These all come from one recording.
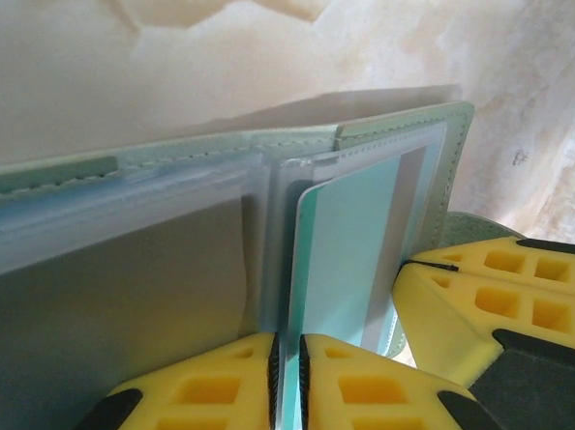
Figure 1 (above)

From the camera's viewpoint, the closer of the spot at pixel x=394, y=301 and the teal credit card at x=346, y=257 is the teal credit card at x=346, y=257.
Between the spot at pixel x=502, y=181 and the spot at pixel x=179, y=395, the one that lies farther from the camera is the spot at pixel x=502, y=181.
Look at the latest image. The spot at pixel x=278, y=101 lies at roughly 7.6 centimetres from the camera.
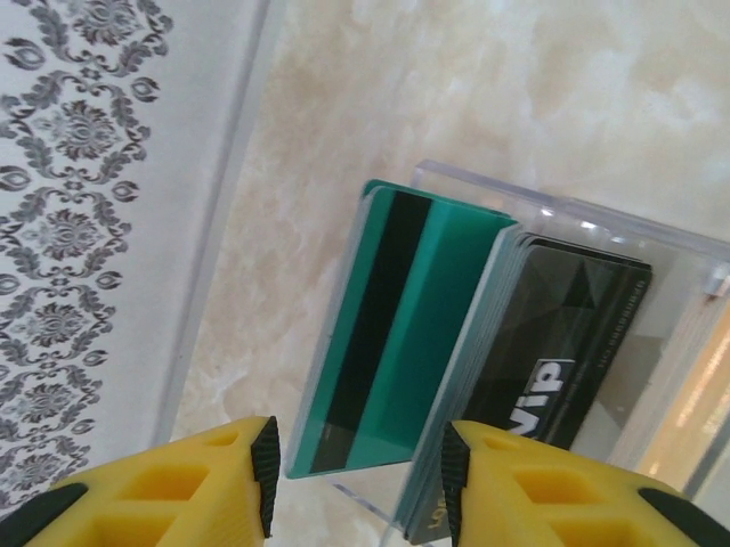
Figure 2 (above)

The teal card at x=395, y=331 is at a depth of 12.4 centimetres.
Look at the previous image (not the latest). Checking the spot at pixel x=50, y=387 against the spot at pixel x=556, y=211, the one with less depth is the spot at pixel x=50, y=387.
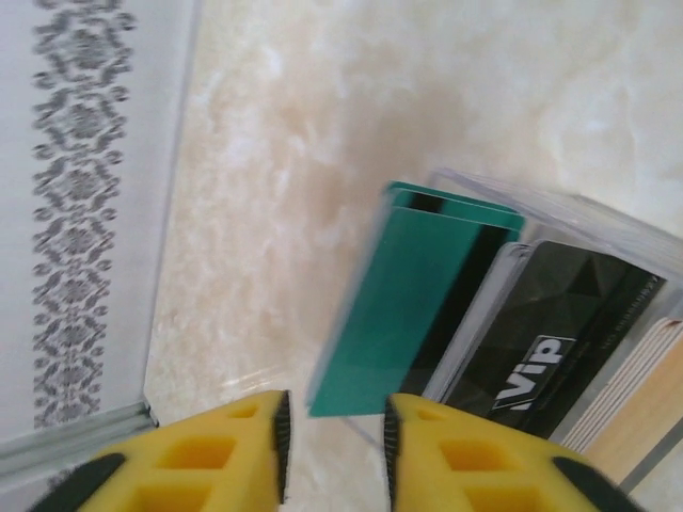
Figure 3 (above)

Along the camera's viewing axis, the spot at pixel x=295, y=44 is 26.1 centimetres out.
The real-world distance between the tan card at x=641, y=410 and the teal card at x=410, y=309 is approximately 6.7 centimetres.
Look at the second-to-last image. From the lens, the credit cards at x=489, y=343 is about 10.3 centimetres away.
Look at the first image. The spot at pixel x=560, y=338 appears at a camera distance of 8.7 centimetres.
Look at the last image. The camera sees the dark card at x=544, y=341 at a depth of 12.3 centimetres.
